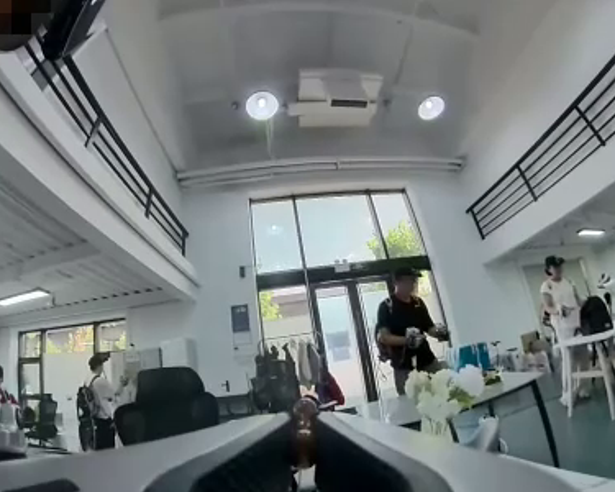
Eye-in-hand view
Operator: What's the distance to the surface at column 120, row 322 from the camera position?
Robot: 369 cm
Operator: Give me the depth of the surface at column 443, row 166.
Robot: 510 cm
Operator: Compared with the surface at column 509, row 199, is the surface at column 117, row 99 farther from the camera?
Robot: no
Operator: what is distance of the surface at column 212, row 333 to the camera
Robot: 360 cm
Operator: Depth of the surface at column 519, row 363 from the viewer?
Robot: 304 cm
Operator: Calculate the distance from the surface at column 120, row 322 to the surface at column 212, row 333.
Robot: 190 cm
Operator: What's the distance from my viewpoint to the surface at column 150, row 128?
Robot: 355 cm
